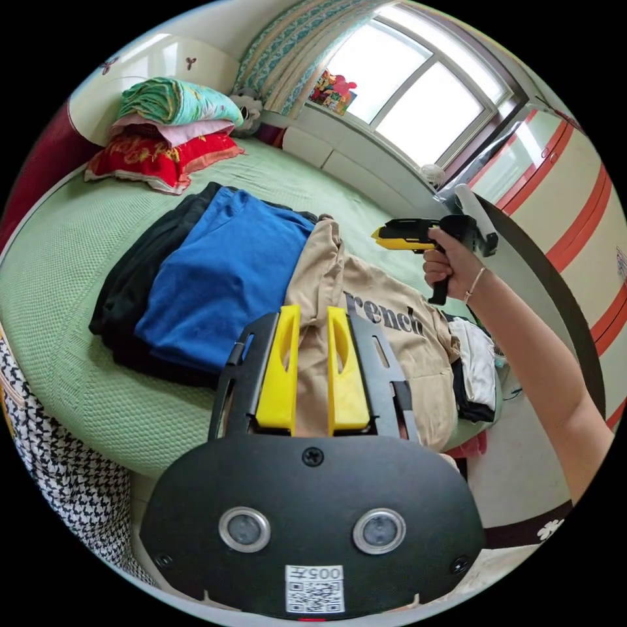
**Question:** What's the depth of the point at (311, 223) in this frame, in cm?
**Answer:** ~35.1 cm

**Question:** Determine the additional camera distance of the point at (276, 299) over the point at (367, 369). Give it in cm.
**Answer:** ~16.6 cm

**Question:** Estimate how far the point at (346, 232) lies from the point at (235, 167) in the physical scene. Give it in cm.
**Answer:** ~51.8 cm

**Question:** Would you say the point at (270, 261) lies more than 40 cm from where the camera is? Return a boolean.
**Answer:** False

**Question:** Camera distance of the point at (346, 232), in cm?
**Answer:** ~60.9 cm

